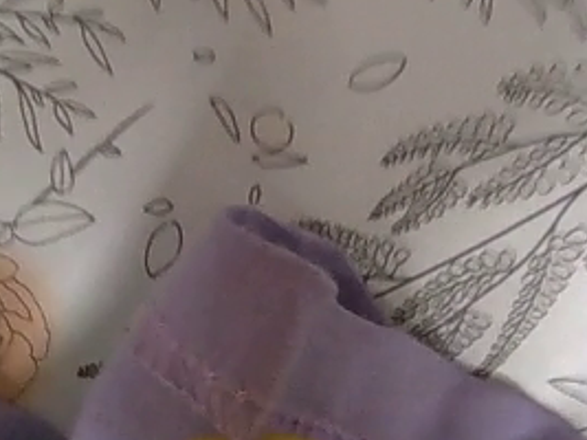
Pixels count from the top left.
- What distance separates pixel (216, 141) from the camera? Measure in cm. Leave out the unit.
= 12.1
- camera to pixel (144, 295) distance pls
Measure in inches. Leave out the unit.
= 5.0
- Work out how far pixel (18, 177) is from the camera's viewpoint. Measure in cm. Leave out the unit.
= 12.3
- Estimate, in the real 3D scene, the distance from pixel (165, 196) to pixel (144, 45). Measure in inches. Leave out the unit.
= 0.9
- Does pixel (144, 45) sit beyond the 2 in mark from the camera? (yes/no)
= yes
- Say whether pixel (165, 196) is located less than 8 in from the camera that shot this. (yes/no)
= yes
